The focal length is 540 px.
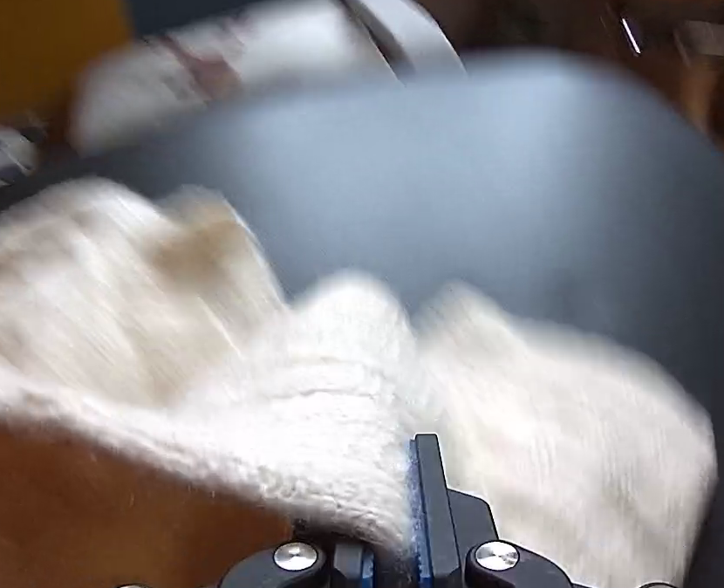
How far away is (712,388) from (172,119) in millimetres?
460

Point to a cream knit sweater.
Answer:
(181, 393)

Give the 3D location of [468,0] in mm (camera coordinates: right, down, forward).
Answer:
(253, -719, 1151)

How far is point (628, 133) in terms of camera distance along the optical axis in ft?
1.170

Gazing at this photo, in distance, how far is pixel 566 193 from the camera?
0.310m

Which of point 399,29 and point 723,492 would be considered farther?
point 399,29

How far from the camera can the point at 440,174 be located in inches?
13.23

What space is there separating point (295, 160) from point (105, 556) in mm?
294

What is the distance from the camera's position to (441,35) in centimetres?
57.0

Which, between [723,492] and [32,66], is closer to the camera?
[723,492]

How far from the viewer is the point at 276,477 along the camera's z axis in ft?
0.301

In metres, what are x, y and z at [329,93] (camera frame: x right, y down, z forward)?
(-0.029, -0.173, 0.442)

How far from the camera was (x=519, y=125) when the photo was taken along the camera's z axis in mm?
374

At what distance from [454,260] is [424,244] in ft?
0.068

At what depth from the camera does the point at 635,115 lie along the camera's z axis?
0.379 meters

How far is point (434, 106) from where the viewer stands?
0.404 metres

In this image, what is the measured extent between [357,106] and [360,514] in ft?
1.249

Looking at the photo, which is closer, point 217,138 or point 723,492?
point 723,492
